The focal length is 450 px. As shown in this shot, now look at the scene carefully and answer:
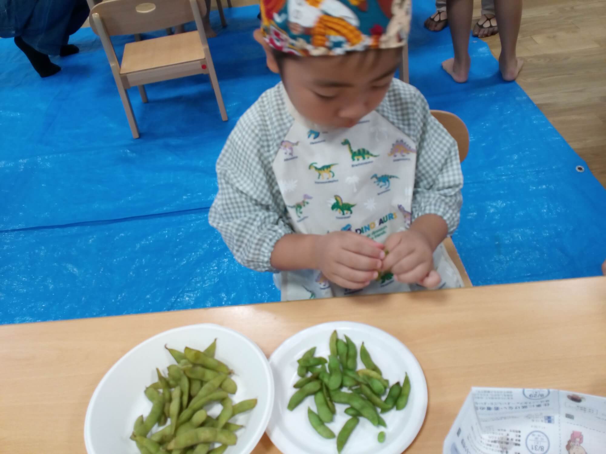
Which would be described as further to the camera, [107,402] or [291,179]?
[291,179]

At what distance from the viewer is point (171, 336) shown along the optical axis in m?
0.70

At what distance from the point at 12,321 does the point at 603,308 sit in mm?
1972

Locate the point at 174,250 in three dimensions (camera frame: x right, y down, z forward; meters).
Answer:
(-0.56, 0.10, 1.96)

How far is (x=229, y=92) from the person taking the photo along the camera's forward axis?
2926mm

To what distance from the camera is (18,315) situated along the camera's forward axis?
5.95 ft

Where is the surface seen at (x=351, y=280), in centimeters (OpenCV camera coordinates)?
(8, 9, 75)

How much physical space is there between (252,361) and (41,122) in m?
2.88

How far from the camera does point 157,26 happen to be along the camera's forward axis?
2.41 meters

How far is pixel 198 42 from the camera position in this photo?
8.90ft

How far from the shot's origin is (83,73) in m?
3.38

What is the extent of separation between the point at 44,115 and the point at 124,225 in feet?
4.60

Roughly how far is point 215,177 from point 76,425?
170 centimetres

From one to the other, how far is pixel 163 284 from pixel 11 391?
114cm

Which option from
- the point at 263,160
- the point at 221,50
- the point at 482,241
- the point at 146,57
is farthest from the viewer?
the point at 221,50

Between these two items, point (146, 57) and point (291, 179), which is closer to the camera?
point (291, 179)

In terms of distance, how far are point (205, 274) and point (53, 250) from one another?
2.51ft

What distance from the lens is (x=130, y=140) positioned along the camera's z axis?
2.65 m

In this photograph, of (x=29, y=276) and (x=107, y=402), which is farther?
(x=29, y=276)

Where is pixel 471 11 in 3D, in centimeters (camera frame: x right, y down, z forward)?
(94, -121, 252)

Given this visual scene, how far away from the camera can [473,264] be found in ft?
5.74

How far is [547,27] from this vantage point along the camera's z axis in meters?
3.03

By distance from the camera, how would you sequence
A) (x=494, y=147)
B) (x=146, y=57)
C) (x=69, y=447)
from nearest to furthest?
1. (x=69, y=447)
2. (x=494, y=147)
3. (x=146, y=57)
